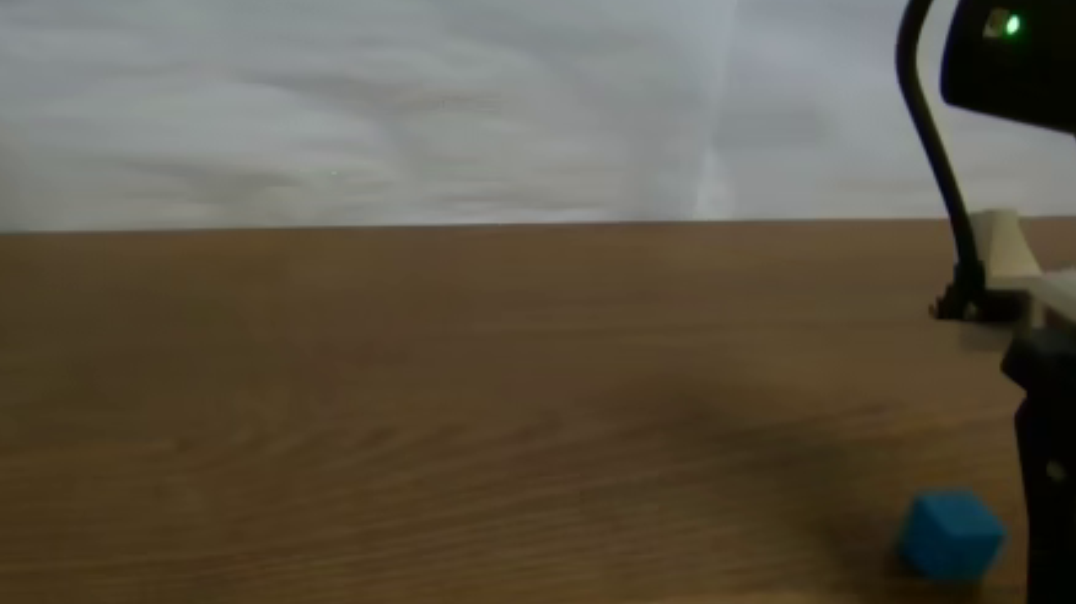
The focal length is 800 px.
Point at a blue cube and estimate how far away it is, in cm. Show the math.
Pixel: (951, 541)
Edge pixels: (951, 492), (951, 580)
Size in the image = 580 − 492 = 88 px
Physical size ≈ 3.6 cm
Depth = focal length × physical size / size in the image = 800 × 3.6 / 88 = 32.7 cm
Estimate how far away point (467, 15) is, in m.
0.552
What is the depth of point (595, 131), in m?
0.605
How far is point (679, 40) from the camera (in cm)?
57.6
